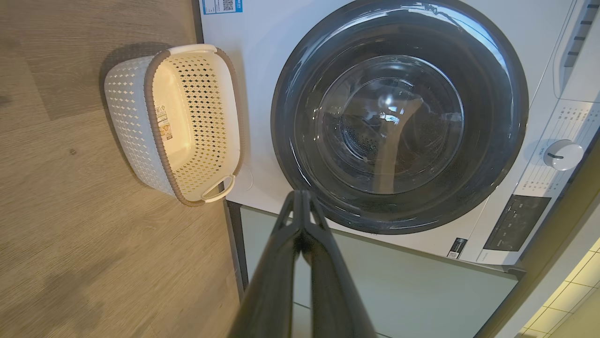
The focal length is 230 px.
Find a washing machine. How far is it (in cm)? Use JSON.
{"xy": [419, 107], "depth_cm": 49.3}
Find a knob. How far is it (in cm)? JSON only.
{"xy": [559, 160], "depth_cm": 42.0}
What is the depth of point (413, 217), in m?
0.536
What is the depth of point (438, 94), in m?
0.472
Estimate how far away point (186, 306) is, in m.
0.751
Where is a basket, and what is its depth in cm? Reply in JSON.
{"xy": [167, 88], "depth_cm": 54.7}
